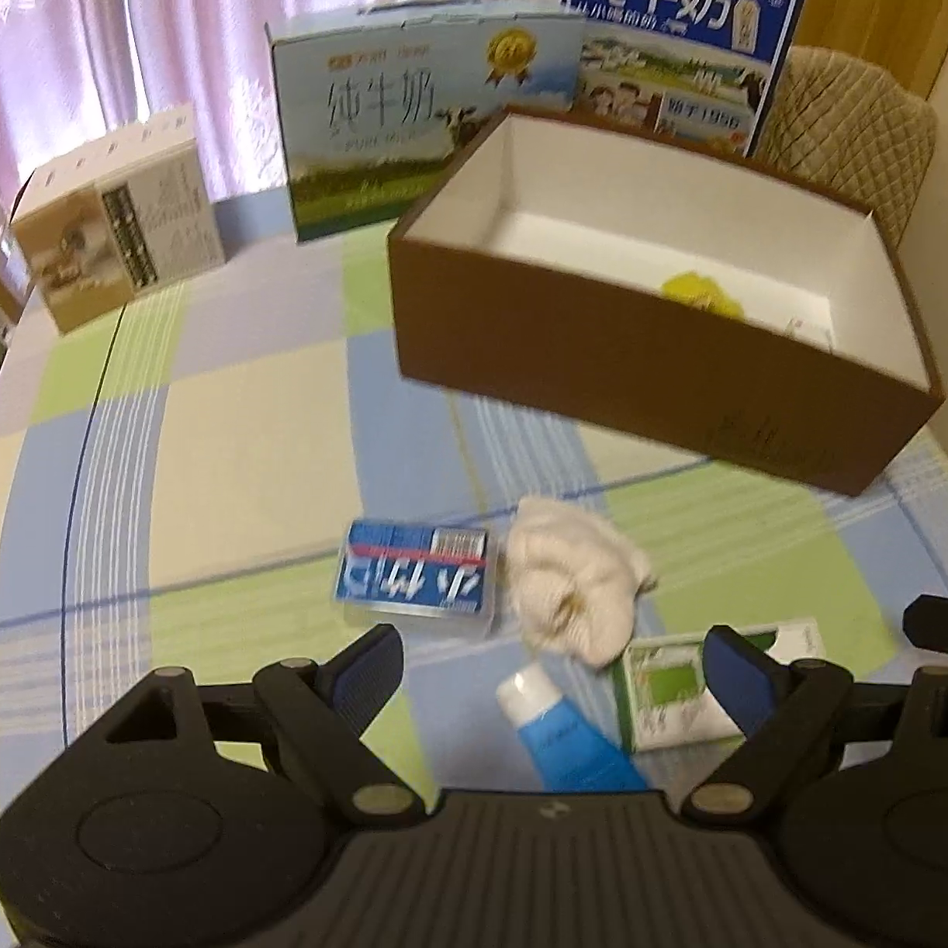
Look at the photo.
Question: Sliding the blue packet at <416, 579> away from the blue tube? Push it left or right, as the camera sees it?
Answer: left

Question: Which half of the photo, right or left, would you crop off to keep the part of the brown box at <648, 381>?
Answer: left

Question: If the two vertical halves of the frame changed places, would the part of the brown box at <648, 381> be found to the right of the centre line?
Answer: no

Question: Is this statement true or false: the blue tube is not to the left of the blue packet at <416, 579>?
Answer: true

